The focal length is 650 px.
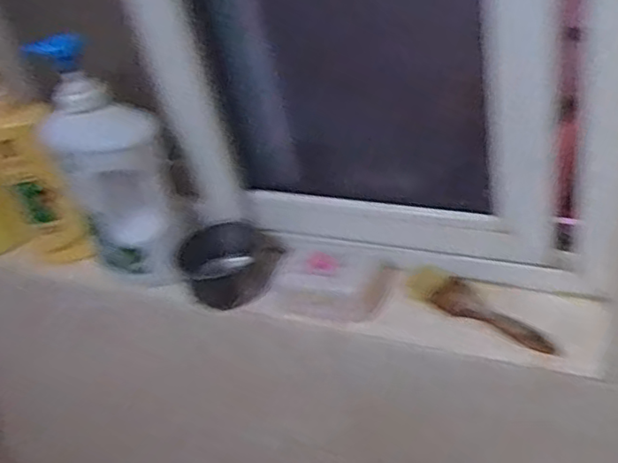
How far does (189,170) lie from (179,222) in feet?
0.245

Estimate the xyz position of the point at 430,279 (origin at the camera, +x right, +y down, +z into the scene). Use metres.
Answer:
(0.132, 0.053, 0.698)

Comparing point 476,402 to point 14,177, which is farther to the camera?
point 14,177

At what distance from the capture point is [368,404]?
77.6 centimetres

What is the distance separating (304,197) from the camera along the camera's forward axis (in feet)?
2.630

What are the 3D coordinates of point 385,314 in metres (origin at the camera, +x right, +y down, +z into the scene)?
(0.083, 0.090, 0.704)

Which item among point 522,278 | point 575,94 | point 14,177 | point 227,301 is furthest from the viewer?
point 14,177

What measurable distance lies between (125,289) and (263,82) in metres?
0.305

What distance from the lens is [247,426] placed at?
84.7cm

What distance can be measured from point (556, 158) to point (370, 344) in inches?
10.94

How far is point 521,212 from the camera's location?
2.149ft

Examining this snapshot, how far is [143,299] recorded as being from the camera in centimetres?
85.0

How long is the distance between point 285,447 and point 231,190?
334mm

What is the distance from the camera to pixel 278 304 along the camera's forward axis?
2.499 ft

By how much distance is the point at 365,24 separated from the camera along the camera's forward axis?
2.636 ft

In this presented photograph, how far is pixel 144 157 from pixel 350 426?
0.404 m

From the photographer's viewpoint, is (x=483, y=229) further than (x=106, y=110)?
No

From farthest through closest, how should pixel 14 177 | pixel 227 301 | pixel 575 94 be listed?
1. pixel 14 177
2. pixel 227 301
3. pixel 575 94

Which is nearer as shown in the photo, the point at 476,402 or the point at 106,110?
the point at 476,402

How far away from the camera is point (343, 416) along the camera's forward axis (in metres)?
0.792

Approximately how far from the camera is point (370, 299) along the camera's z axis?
716mm

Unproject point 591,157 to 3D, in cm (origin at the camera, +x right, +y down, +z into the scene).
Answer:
(25.8, -6.7, 56.5)

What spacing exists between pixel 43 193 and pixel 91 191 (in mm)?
96
